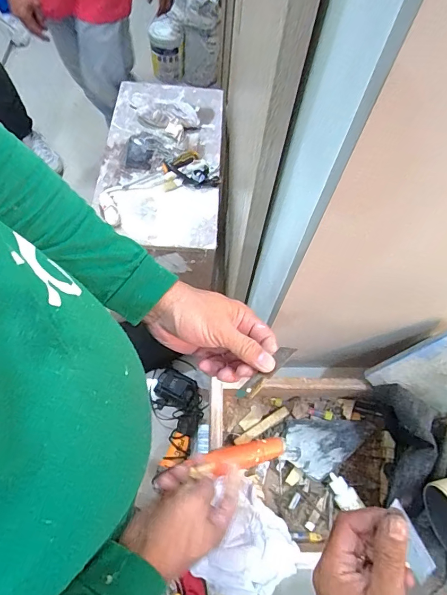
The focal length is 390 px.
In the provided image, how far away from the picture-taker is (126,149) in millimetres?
1055

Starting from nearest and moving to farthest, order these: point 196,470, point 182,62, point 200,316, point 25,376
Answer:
1. point 25,376
2. point 200,316
3. point 196,470
4. point 182,62

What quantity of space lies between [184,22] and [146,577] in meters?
1.916

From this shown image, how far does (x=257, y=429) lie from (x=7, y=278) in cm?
50.1

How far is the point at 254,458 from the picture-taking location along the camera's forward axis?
0.530m

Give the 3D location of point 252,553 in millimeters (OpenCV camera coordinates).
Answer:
(37, 326, 494)

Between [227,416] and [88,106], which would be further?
[88,106]

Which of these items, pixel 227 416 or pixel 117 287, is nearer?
pixel 117 287

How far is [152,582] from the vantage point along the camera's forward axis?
334 mm

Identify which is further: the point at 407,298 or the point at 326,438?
the point at 326,438

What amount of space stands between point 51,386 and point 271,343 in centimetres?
23.2

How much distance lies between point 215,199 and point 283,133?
586 millimetres

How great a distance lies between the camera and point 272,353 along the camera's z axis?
39.6 centimetres

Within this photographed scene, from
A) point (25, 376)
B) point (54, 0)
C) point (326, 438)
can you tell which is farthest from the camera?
point (54, 0)

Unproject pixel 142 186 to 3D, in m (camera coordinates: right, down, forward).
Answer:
(-0.209, -0.285, 0.996)

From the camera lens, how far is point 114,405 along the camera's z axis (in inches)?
10.63

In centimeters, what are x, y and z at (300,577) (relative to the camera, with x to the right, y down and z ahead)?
(21.2, 77.2, 106.7)

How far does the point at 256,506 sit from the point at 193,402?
25.34 inches

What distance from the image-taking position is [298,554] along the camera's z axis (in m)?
0.501

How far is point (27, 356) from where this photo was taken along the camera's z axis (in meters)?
0.212

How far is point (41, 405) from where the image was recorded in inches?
8.39

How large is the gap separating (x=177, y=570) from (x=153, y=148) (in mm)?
972

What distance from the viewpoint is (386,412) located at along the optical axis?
2.108 feet
